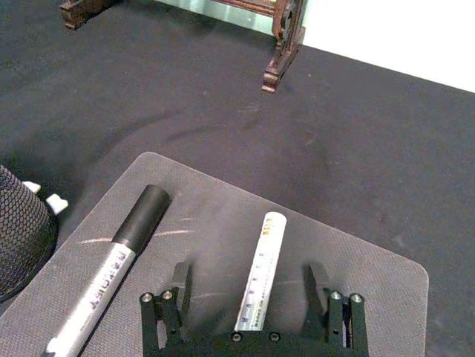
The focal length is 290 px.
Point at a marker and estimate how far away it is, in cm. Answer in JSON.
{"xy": [132, 236], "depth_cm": 18.3}
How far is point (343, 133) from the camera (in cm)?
26.1
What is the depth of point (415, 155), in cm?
24.8
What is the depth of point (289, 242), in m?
0.200
